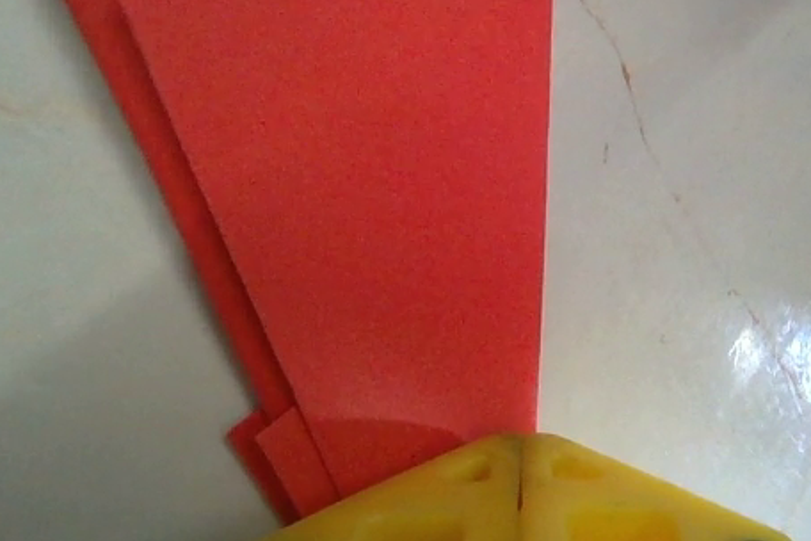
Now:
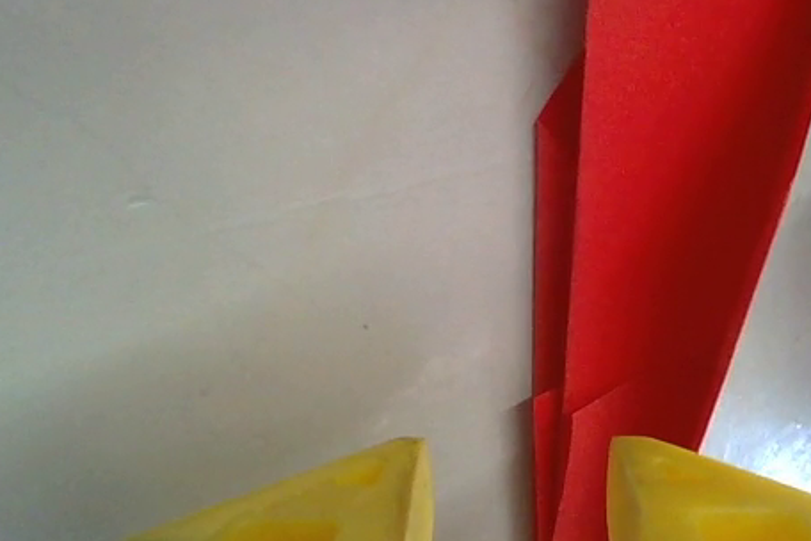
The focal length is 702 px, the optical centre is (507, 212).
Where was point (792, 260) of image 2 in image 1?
[624, 239]
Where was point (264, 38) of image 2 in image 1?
out of view
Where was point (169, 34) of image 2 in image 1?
out of view
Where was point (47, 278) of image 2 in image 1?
out of view
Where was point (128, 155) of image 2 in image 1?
out of view
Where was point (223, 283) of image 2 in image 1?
out of view
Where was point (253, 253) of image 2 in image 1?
out of view
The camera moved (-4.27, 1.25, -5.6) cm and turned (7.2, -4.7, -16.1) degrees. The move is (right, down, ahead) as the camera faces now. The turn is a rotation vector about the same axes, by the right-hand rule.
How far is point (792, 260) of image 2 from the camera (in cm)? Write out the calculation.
In image 1: (624, 239)
Lens distortion: small
Without the rotation = (624, 239) rotated by (-7.2, 4.7, 16.1) degrees = (661, 369)
Parallax in x = 661 - 792 = -131 px
Pixels from centre = 661 - 507 = 154 px
Depth = (focal length * move right - pixels from centre * move ahead) / parallax = (702 * (-4.27) - 154 * (-5.6)) / (-131) = (-2997.54 - (-862.4)) / (-131) = -2135.14 / (-131) = 16.3 cm
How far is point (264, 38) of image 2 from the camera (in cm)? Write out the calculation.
In image 1: out of view, so can't triangulate
Depth ~ 9.2 cm
